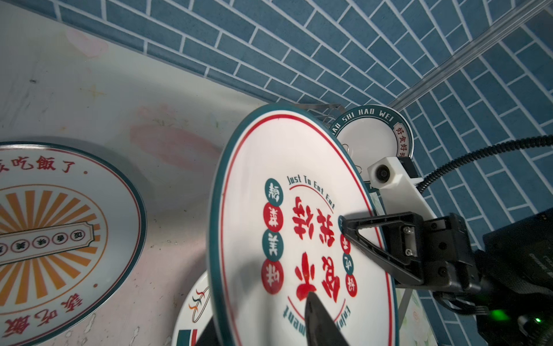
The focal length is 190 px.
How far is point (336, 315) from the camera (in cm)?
14.5
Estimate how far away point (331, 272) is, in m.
0.16
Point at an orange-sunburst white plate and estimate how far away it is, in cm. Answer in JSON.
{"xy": [73, 213], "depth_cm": 21.0}
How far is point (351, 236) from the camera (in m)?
0.18
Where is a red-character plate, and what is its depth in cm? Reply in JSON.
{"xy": [289, 186], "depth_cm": 15.2}
